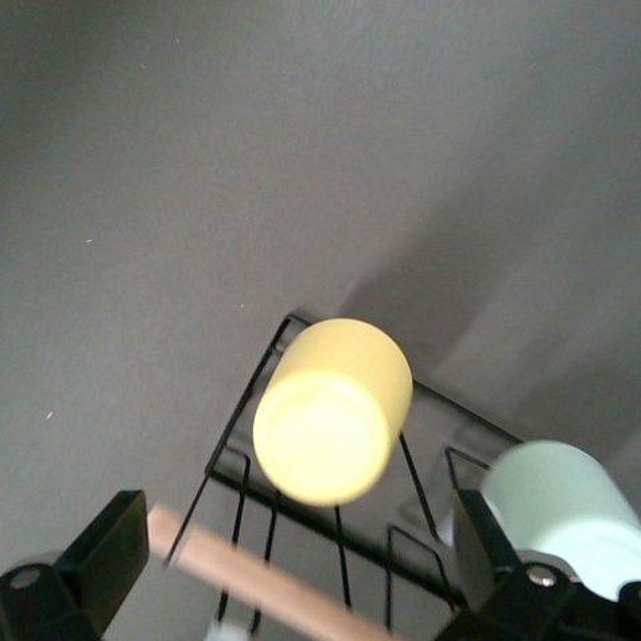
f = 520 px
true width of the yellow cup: 5.7 centimeters
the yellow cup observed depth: 20.6 centimeters
